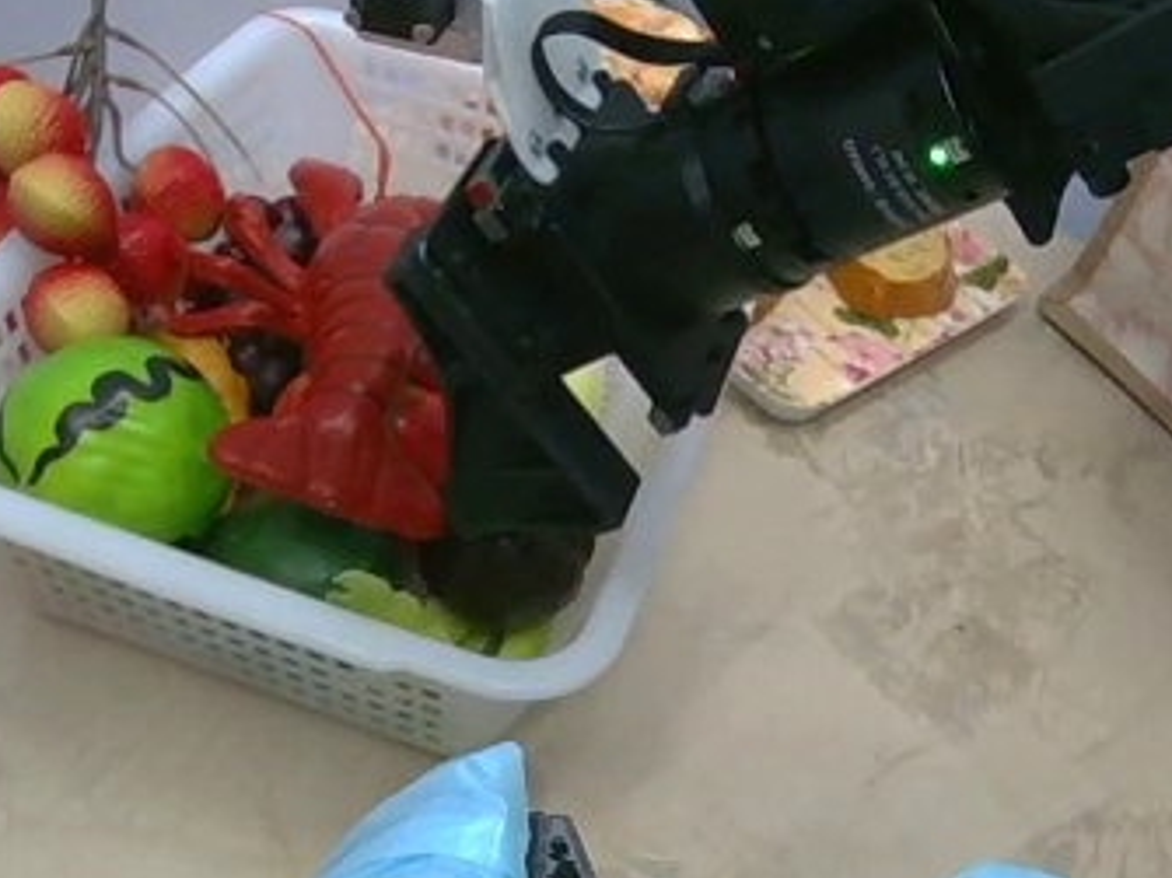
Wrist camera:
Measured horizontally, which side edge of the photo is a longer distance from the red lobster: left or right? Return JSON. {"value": "right"}
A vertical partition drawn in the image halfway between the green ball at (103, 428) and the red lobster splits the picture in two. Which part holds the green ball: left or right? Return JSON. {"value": "left"}
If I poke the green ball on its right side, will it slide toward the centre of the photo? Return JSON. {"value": "no"}
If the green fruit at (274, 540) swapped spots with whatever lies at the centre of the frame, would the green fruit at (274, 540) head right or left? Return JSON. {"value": "right"}
